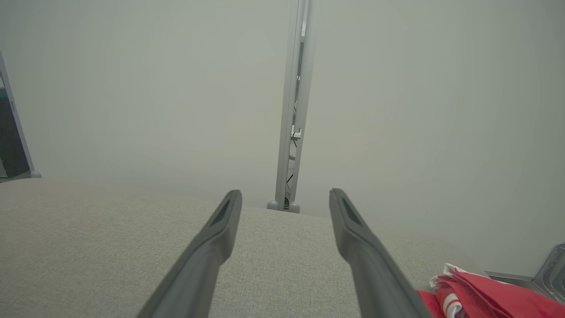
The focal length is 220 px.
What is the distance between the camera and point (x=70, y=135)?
75.4 cm
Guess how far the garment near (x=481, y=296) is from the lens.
21.8 cm
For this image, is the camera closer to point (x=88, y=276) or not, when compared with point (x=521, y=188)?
Yes
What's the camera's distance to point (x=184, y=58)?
65.2 cm
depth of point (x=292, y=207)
74.8 cm
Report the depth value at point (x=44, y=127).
75.2 cm
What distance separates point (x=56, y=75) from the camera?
69.3 cm
